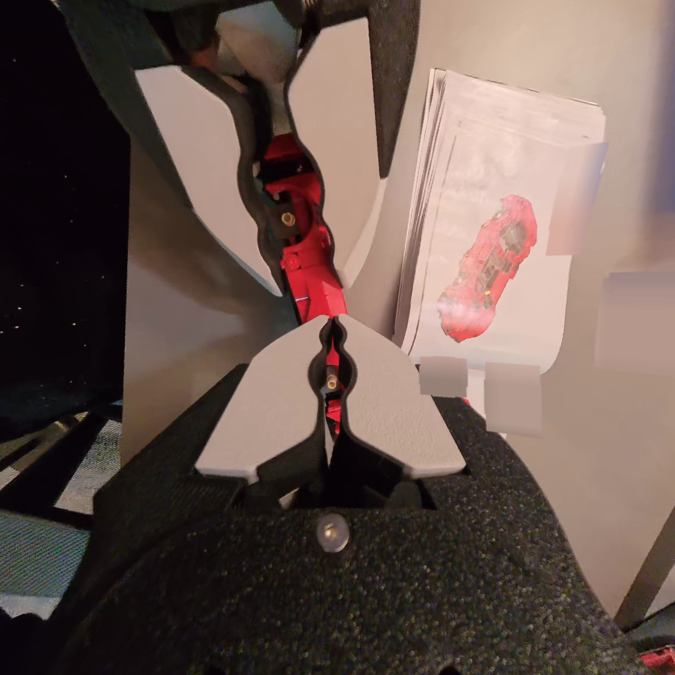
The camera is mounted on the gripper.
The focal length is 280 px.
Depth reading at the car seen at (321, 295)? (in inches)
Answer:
5.6 inches.
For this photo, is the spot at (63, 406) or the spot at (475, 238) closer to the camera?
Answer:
The spot at (475, 238).
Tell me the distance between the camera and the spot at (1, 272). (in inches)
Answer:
6.8 inches.
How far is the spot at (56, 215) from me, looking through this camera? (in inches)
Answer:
7.1 inches.
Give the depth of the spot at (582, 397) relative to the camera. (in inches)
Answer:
10.3 inches.
